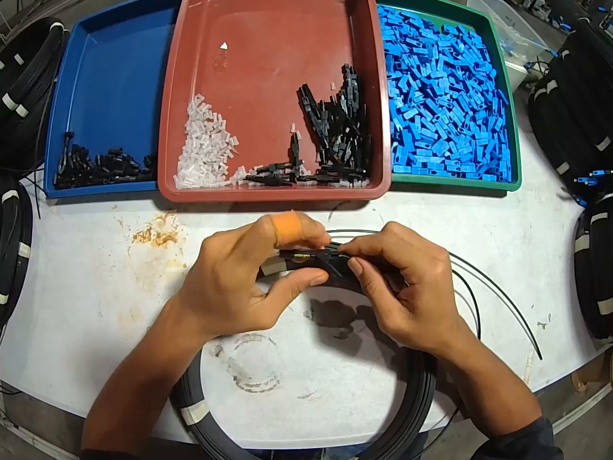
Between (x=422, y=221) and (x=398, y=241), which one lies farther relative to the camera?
(x=422, y=221)

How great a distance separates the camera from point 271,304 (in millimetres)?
214

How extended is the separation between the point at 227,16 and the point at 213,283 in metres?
0.38

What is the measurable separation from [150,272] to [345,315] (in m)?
0.23

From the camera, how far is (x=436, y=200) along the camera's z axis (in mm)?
366

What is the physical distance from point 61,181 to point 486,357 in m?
0.58

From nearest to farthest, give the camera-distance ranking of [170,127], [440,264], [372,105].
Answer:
[440,264] < [170,127] < [372,105]

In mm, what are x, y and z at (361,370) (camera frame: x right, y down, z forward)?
(59, 150, 283)

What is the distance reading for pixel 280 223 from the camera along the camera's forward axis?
0.17 m

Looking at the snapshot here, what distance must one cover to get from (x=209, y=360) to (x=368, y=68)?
405 mm

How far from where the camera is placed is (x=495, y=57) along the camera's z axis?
337 mm

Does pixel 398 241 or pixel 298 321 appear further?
pixel 298 321

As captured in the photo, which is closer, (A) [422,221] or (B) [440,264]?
(B) [440,264]

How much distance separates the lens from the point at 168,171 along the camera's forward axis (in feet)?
0.99

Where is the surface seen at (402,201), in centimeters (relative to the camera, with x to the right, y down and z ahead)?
(12.4, -3.7, 35.9)

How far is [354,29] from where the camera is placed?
346mm

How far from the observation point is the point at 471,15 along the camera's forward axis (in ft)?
1.13

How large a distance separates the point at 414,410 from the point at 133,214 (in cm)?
40.0

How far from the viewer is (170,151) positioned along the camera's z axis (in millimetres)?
304

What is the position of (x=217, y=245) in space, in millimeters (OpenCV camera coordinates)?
(-60, 10, 189)

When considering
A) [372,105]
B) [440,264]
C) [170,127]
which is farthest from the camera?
[372,105]

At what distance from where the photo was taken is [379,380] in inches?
11.04

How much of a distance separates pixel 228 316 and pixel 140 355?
105 millimetres
